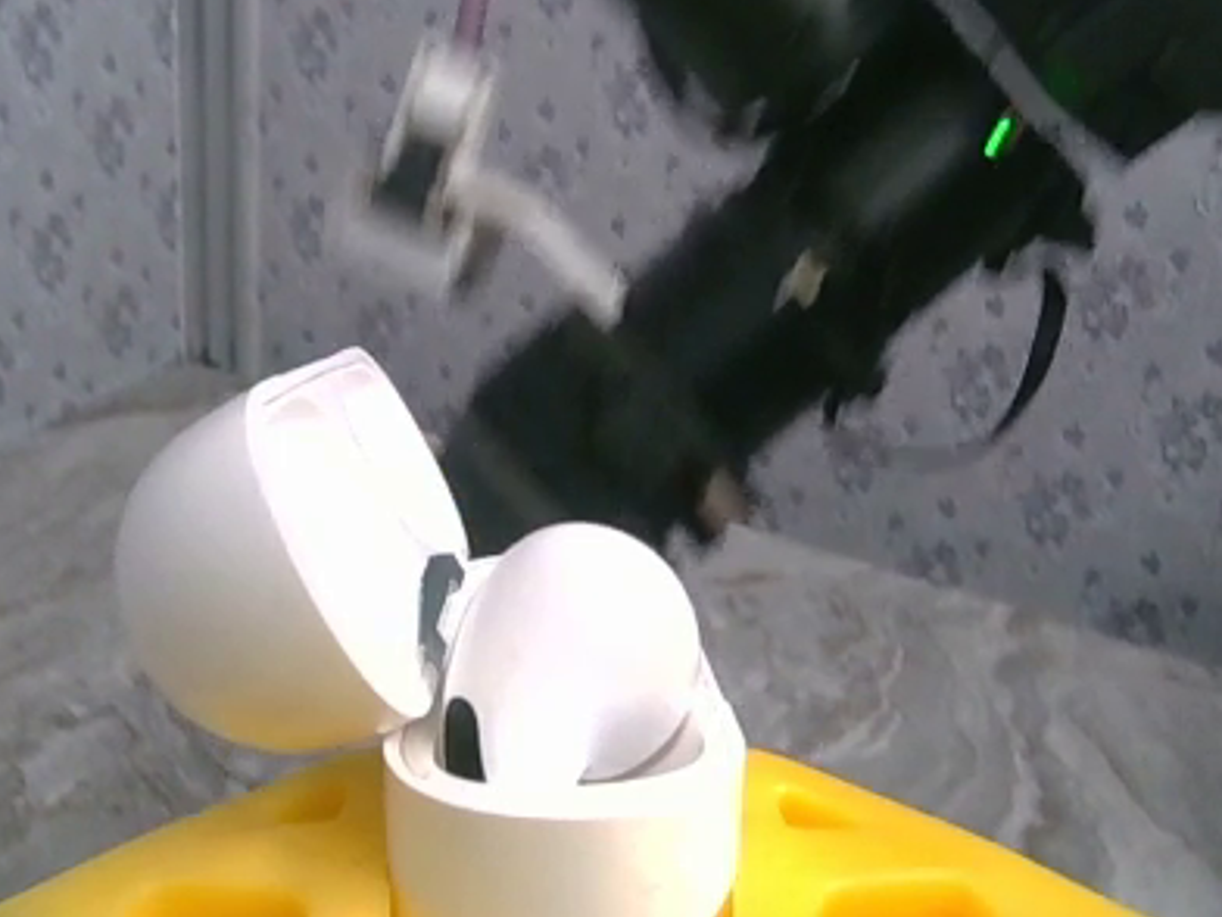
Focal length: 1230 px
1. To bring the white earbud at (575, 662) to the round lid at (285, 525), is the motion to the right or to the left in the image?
Left.
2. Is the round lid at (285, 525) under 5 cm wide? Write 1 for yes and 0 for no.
1
